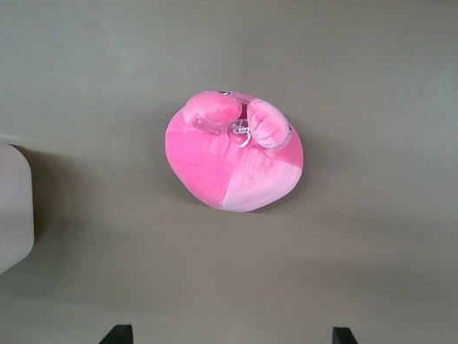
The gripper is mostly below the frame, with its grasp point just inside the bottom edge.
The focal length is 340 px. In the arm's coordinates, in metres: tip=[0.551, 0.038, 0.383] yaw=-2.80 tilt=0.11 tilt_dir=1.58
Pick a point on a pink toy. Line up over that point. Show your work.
Pink toy: pixel (234, 149)
Spot straight below the gripper: (256, 208)
Offset right in the image ≈ -0.021 m
Offset up in the image ≈ 0.079 m
Image right, in the arm's axes = (cos(yaw), sin(yaw)) = (cos(-2.80), sin(-2.80)) = (-0.942, -0.335)
Image up, in the arm's axes = (-sin(yaw), cos(yaw)) = (0.335, -0.942)
Move = offset right × image right + offset up × image up = -0.021 × (-0.942, -0.335) + 0.079 × (0.335, -0.942) = (0.046, -0.067) m
Target = tip + move = (0.551, 0.038) + (0.046, -0.067) = (0.597, -0.029) m
Length of the move = √(0.046² + (-0.067)²) = 0.081 m
Lined up to begin with (within 0.02 m)? 0.081 ≥ 0.02, so no
